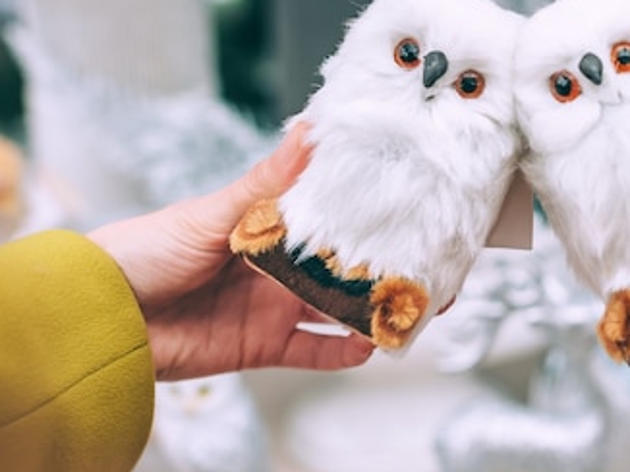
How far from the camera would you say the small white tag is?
~638 mm
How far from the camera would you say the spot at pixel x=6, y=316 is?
~623 mm
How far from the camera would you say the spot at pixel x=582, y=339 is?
~848 mm
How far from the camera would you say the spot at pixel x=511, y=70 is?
~586 mm
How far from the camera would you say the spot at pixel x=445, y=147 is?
~580 mm
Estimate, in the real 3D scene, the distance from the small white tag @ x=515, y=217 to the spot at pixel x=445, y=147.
~69 mm
